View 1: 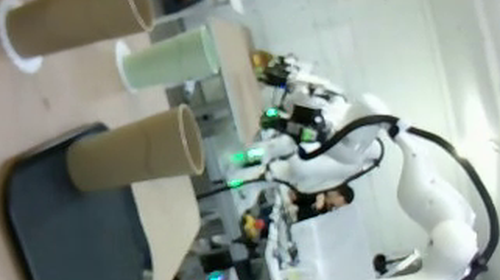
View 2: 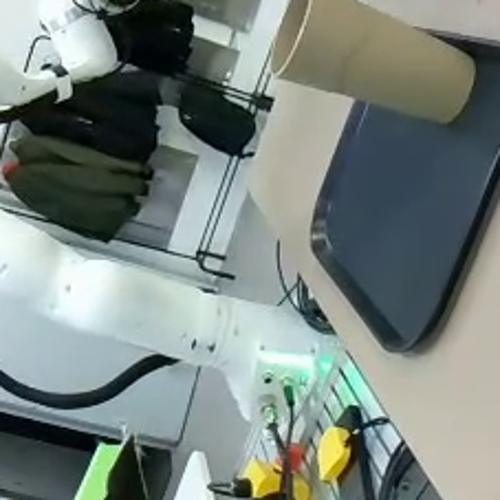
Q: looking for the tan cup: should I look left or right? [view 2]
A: right
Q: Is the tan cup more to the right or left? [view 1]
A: left
